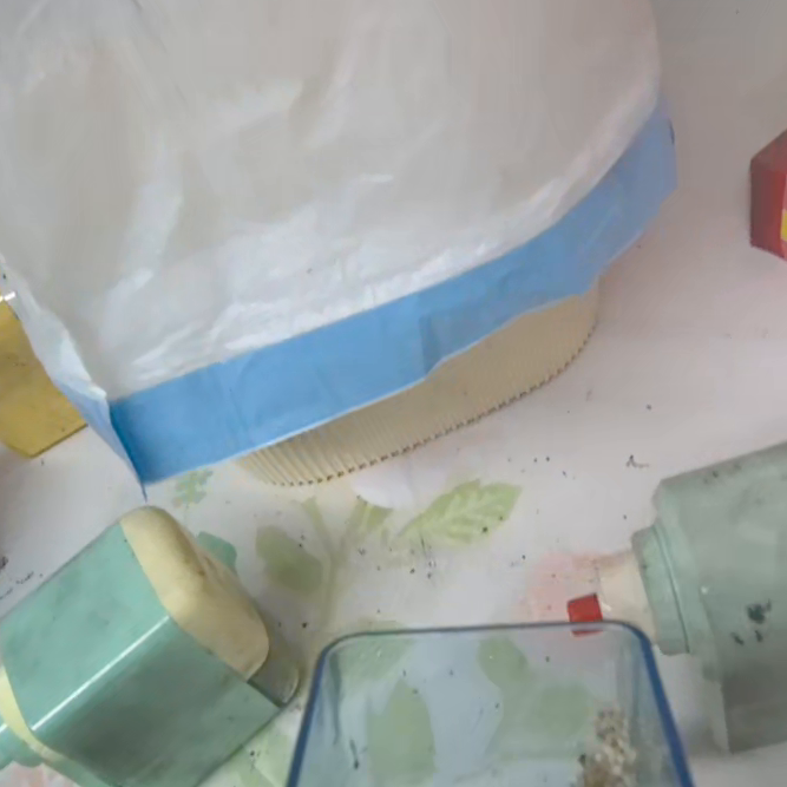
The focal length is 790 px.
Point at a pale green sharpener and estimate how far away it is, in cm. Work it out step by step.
Location: (143, 677)
Edge pixels: (44, 581), (207, 775)
Span in the image = sqrt((207 - 44)**2 + (775 - 581)**2) = 253 px
Physical span ~ 8.4 cm
Depth = focal length * physical span / span in the image = 790 * 8.4 / 253 = 26.2 cm
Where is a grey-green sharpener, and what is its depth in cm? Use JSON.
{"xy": [780, 574], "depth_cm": 19.1}
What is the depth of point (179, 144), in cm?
18.9
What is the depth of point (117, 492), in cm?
39.1
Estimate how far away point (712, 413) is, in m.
0.326
